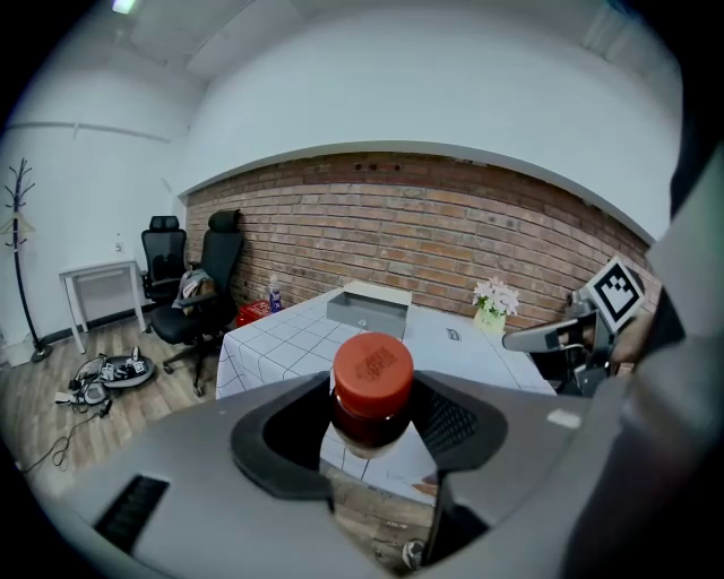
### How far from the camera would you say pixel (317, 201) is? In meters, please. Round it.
0.85 m.

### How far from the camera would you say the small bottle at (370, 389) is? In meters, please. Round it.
0.07 m.

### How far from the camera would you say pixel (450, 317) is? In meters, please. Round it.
0.69 m.

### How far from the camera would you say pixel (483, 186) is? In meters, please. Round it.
0.58 m.

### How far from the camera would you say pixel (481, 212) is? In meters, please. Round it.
0.61 m.

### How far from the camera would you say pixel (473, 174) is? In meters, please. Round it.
0.59 m.

